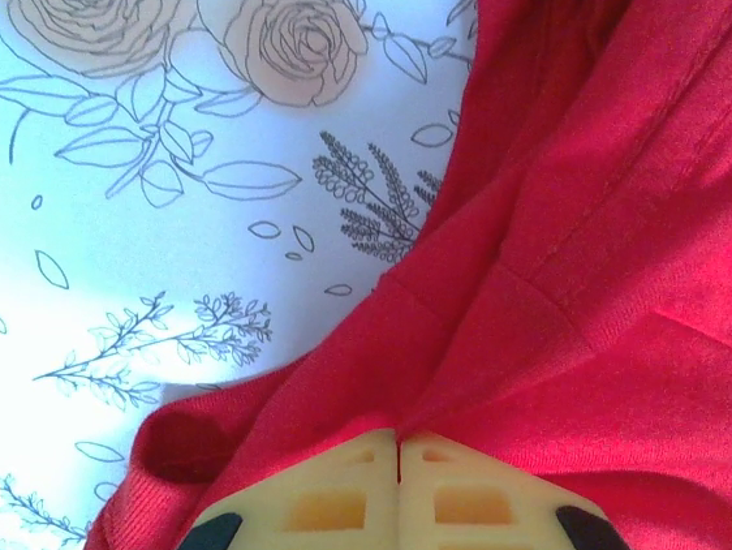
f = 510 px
[request] Tell me the distance between the camera and the surface at (224, 468). Tell me briefly.
[reply] About 11.0 centimetres.
[request] which of the surface at (456, 377) and the surface at (111, 332) does the camera see from farther away
Answer in a sentence.
[reply] That would be the surface at (111, 332).
[request] I need the actual distance from the surface at (248, 347) to the surface at (111, 332), not the on-screen one. Answer in a sentence.
[reply] It comes to 3.1 centimetres.
[request] Say the depth of the surface at (50, 464). Tell me briefly.
[reply] Depth: 12.5 centimetres.
[request] the depth at the surface at (166, 179)? Answer in a sentence.
[reply] It's 11.0 centimetres away.
